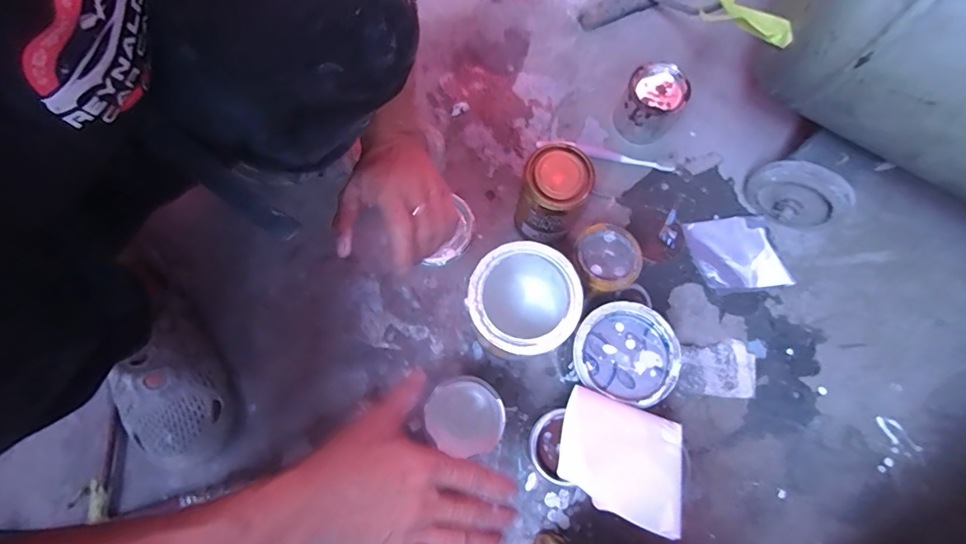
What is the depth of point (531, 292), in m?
0.442
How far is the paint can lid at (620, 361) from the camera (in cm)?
43.6
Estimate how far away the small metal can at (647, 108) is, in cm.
58.2
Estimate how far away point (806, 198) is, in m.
0.518
